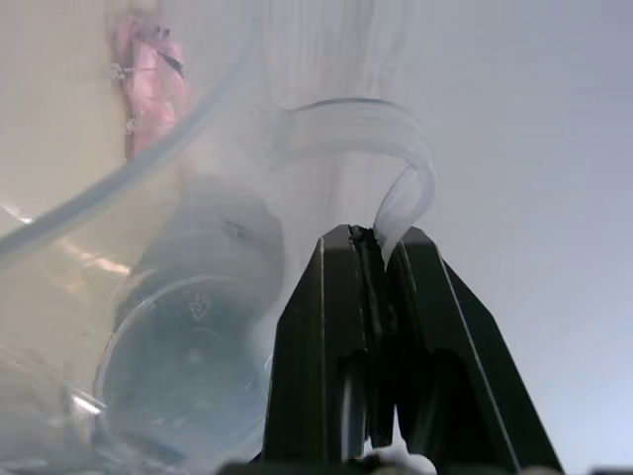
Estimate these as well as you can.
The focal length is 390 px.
Let me check the distance from the surface at x=422, y=249 to the surface at x=373, y=252. I need it in inches. Leave out the unit. Answer: 0.4
The surface at x=345, y=252 is how far from the camera in inches? Leave out the unit. Answer: 2.8
Depth estimate for the surface at x=373, y=252, please. I need it in inches. Leave out the unit. Answer: 3.0
